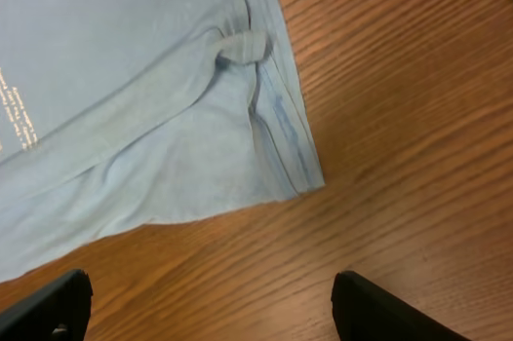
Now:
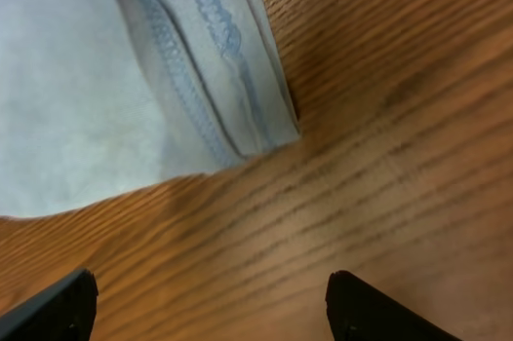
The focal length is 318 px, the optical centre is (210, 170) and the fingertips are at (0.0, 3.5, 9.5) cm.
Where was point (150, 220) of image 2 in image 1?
[231, 235]
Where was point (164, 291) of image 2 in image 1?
[233, 282]
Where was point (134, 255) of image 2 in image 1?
[218, 256]
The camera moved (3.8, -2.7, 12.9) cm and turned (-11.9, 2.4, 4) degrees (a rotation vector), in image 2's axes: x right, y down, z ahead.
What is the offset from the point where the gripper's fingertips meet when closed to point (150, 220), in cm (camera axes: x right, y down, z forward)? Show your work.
Match in image 1: (231, 235)
Lens distortion: small
With the camera's turn undone = (231, 235) rotated by (11.9, -2.4, -4) degrees = (219, 167)
Shift in x = 219 - 150 = 69 px
Pixels from centre = 219 - 210 = 9 px
Depth = (focal length × move right - pixels from centre × move ahead) / shift = (318 × 3.8 - 9 × 12.9) / 69 = (1208.4 - 116.1) / 69 = 1092.3 / 69 = 15.8 cm
Right of the camera = (x - centre x) × depth / focal length = (150 - 210) × 15.8 / 318 = -3.0 cm
Down from the camera = (y - centre y) × depth / focal length = (220 - 170) × 15.8 / 318 = 2.5 cm
From the fingertips = (right, down, depth) - fingertips = (-3.0, 2.5, 15.8) - (0.0, 3.5, 9.5) = (-3.0, -1.0, 6.3) cm
Between the fingers? no
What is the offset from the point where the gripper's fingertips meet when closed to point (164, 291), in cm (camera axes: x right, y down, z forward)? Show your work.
Match in image 1: (233, 282)
Lens distortion: small
With the camera's turn undone = (233, 282) rotated by (11.9, -2.4, -4) degrees = (224, 210)
Shift in y = 210 - 291 = -81 px
Pixels from centre = 210 - 170 = 40 px
Depth = (focal length × move down - pixels from centre × move ahead) / shift = (318 × (-2.7) - 40 × 12.9) / (-81) = (-858.6 - 516) / (-81) = -1374.6 / (-81) = 17.0 cm
Right of the camera = (x - centre x) × depth / focal length = (164 - 210) × 17.0 / 318 = -2.5 cm
Down from the camera = (y - centre y) × depth / focal length = (291 - 170) × 17.0 / 318 = 6.5 cm
From the fingertips = (right, down, depth) - fingertips = (-2.5, 6.5, 17.0) - (0.0, 3.5, 9.5) = (-2.5, 3.0, 7.5) cm
Between the fingers? no
